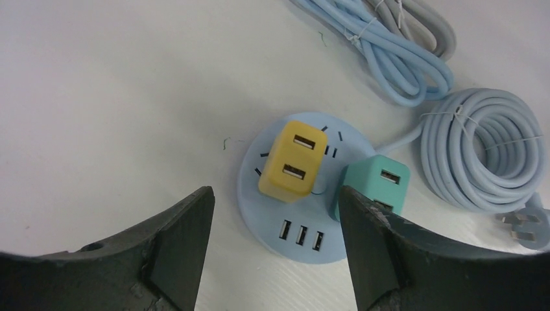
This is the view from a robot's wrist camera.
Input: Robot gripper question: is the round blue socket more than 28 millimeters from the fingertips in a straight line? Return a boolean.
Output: true
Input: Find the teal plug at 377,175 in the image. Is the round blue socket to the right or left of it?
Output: left
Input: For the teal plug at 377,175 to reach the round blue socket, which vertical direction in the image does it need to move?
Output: down
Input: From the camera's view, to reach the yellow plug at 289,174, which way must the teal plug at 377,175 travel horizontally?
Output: left
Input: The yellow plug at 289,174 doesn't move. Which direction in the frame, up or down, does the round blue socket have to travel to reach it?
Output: up
